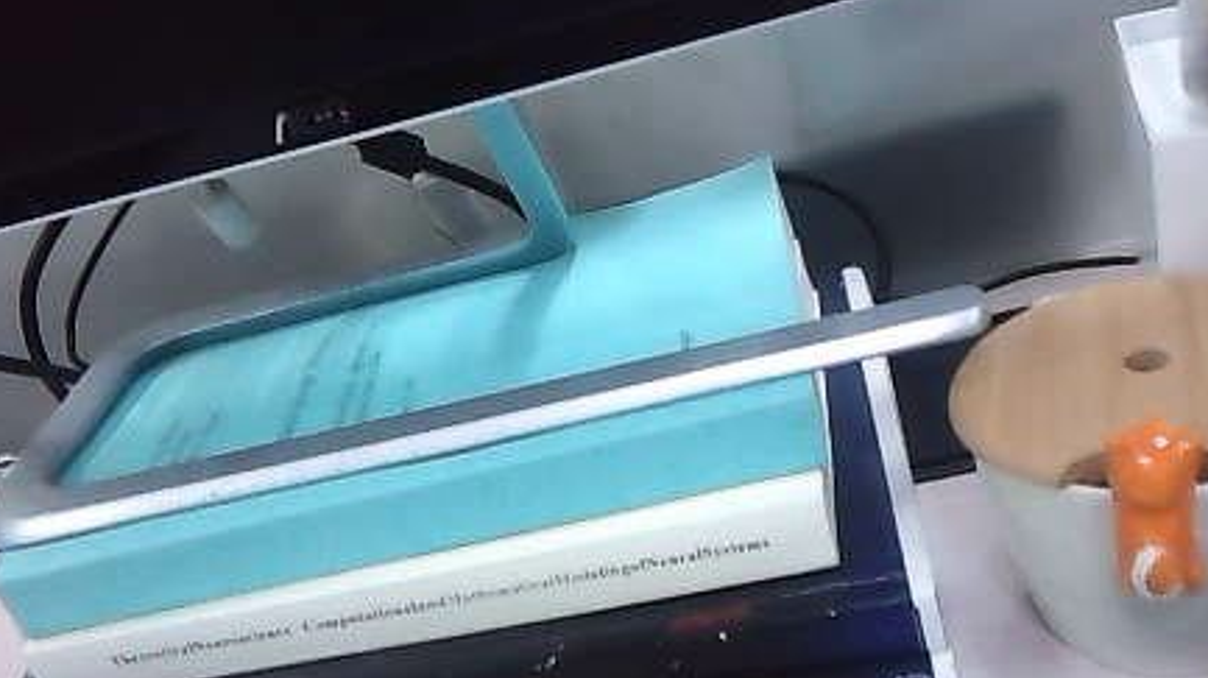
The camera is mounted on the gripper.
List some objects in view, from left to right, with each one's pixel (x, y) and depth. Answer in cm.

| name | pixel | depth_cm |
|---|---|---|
| black cable | [29, 294] | 55.9 |
| black cable | [403, 154] | 48.1 |
| orange cat figurine | [1153, 467] | 29.6 |

